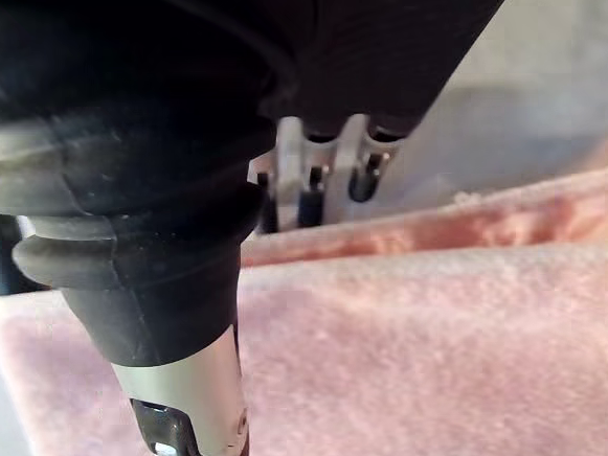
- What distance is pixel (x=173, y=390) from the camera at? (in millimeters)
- approx. 74 millimeters
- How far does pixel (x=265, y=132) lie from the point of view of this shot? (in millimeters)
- approx. 65 millimeters
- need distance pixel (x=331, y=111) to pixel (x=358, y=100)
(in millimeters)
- approx. 8 millimeters
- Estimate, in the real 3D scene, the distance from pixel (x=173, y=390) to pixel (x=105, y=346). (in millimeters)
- approx. 19 millimeters
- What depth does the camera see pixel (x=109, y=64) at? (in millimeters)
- approx. 40 millimeters
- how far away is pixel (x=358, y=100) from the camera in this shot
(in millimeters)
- approx. 81 millimeters
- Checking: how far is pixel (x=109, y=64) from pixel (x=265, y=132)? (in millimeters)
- approx. 30 millimeters
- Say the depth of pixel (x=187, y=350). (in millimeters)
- approx. 72 millimeters
